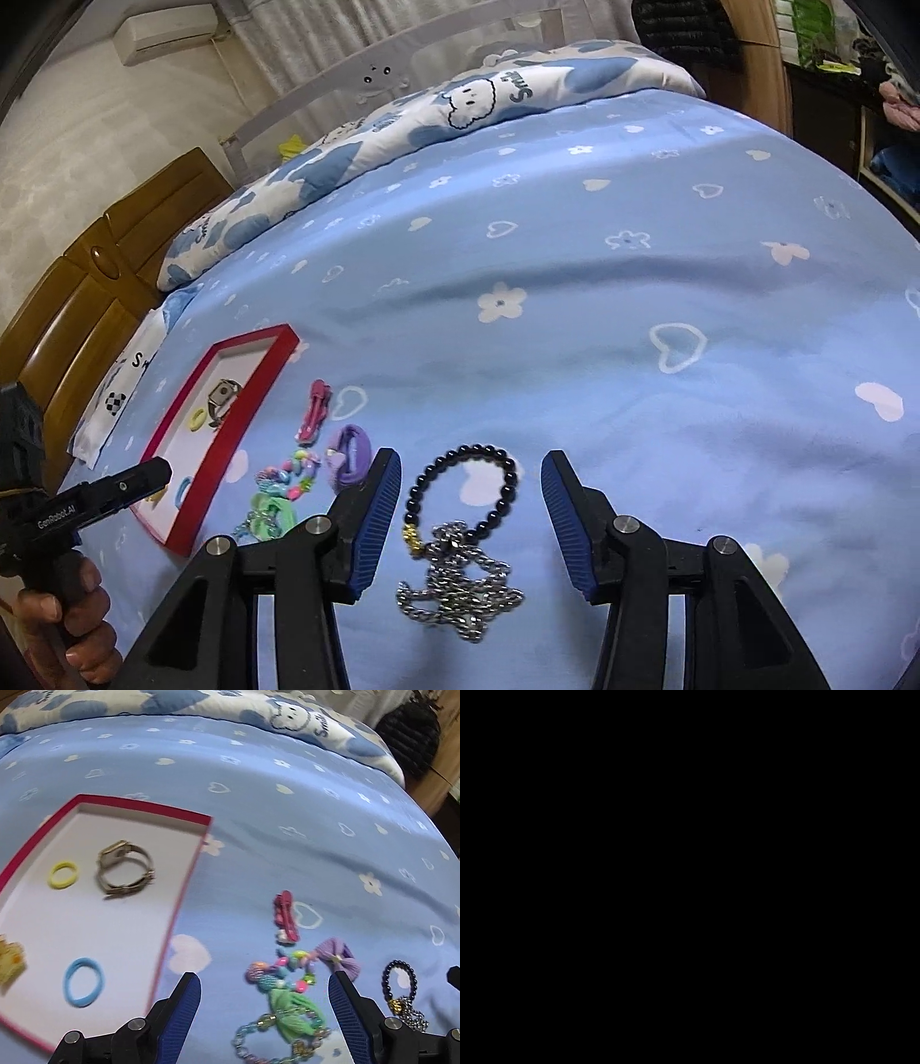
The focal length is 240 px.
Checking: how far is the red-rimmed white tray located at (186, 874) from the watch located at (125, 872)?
2.6 inches
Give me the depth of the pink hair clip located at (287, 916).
9.5 inches
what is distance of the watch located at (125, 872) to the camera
9.7 inches
